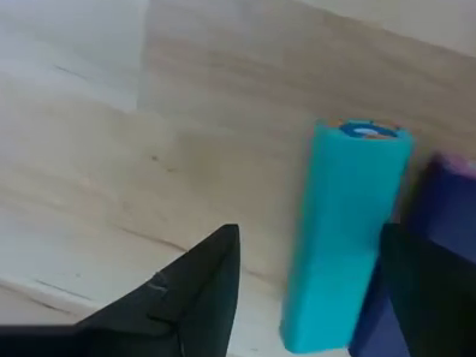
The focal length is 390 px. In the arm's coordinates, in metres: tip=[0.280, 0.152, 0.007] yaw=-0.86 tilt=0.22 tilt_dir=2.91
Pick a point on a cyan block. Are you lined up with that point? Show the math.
Cyan block: pixel (339, 234)
Spot straight below the gripper: (321, 241)
Offset right in the picture ≈ 0.006 m
Offset up in the picture ≈ 0.002 m
Picture right, in the arm's axes = (cos(yaw), sin(yaw)) = (cos(-0.86), sin(-0.86)) = (0.652, -0.758)
Picture up, in the arm's axes = (-sin(yaw), cos(yaw)) = (0.758, 0.652)
Move = offset right × picture right + offset up × picture up = 0.006 × (0.652, -0.758) + 0.002 × (0.758, 0.652) = (0.005, -0.003) m
Goal = tip + move = (0.280, 0.152) + (0.005, -0.003) = (0.285, 0.149) m
Distance to move = √(0.005² + (-0.003)²) = 0.006 m
Lined up (within 0.02 m)? 0.006 < 0.02, so yes
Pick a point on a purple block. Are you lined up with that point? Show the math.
Purple block: pixel (456, 224)
Spot straight below the gripper: (321, 241)
Offset right in the picture ≈ 0.036 m
Offset up in the picture ≈ 0.007 m
Picture right, in the arm's axes = (cos(yaw), sin(yaw)) = (cos(-0.86), sin(-0.86)) = (0.652, -0.758)
Picture up, in the arm's axes = (-sin(yaw), cos(yaw)) = (0.758, 0.652)
Move = offset right × picture right + offset up × picture up = 0.036 × (0.652, -0.758) + 0.007 × (0.758, 0.652) = (0.029, -0.023) m
Goal = tip + move = (0.280, 0.152) + (0.029, -0.023) = (0.309, 0.129) m
Distance to move = √(0.029² + (-0.023)²) = 0.037 m
Lined up (within 0.02 m)? 0.037 ≥ 0.02, so no
